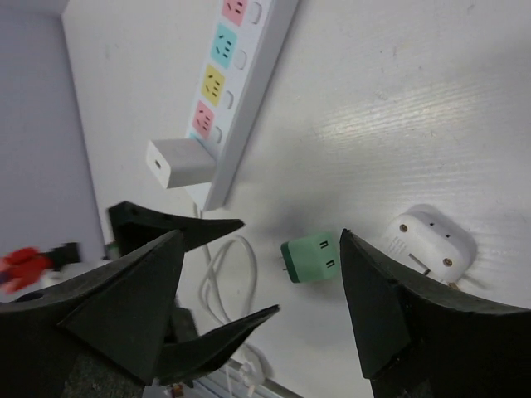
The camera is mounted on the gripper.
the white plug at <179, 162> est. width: 7 centimeters
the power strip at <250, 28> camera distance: 29 centimeters
